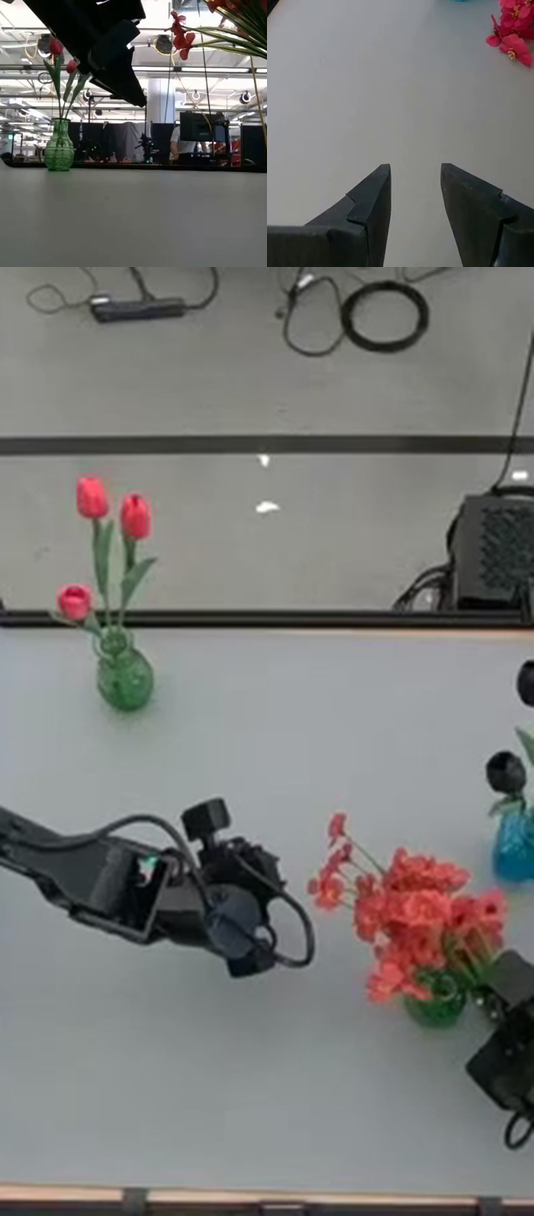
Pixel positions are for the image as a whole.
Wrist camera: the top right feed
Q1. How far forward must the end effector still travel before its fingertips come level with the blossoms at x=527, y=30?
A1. ~16.3 centimetres

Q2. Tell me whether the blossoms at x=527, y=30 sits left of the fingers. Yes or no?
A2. no

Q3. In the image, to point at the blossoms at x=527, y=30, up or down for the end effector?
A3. up

